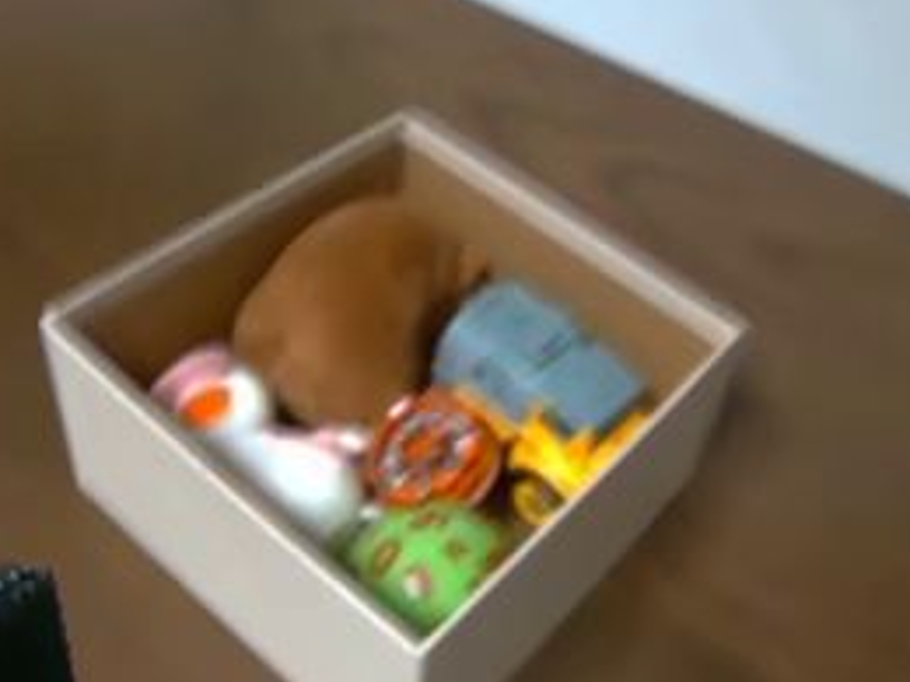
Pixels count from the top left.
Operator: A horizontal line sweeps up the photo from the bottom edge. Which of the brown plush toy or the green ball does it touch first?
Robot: the green ball
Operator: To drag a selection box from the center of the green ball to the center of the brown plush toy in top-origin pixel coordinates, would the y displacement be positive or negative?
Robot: negative
